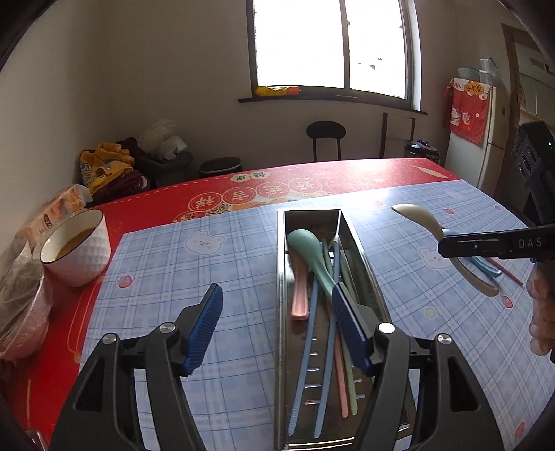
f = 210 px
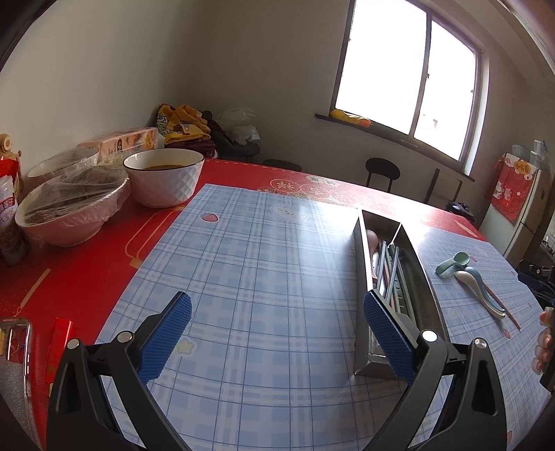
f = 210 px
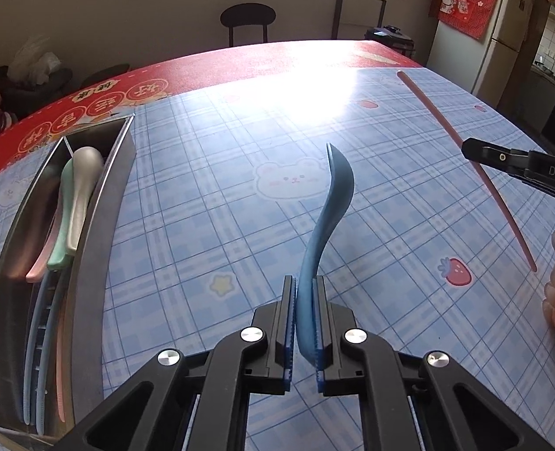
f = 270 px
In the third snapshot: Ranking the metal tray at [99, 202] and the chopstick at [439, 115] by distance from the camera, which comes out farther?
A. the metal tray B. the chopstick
B
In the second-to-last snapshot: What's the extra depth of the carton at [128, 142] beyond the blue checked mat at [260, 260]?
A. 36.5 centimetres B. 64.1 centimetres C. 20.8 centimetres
C
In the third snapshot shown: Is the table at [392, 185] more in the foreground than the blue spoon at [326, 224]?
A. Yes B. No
B
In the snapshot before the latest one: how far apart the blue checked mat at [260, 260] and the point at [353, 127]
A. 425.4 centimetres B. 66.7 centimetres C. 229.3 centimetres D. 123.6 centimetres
D
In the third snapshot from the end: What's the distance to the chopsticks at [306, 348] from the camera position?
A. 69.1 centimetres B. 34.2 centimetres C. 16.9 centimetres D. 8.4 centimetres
C
